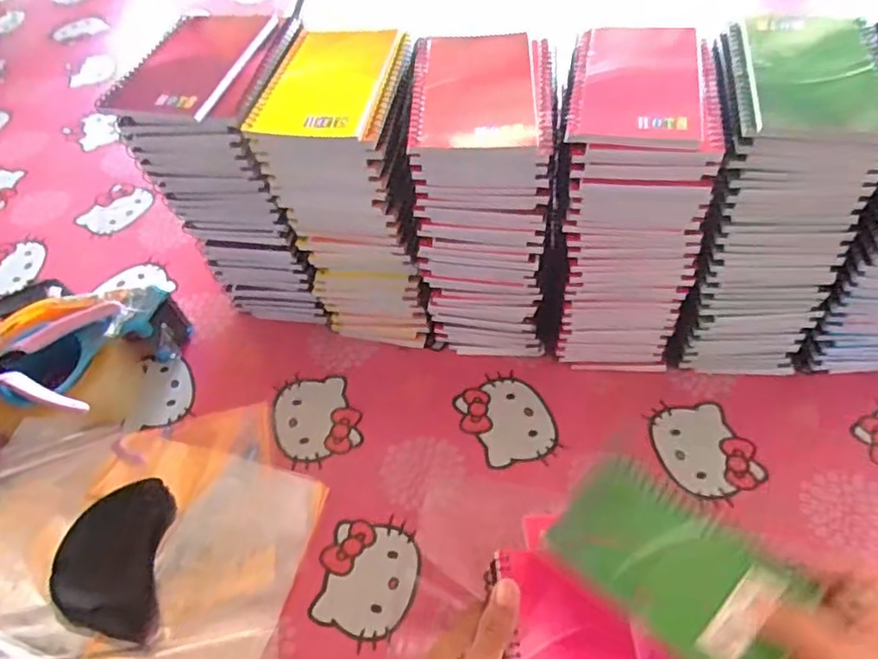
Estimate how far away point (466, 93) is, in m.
0.422
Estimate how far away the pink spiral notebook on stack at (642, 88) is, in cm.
42.0
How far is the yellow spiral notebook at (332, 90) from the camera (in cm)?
44.7
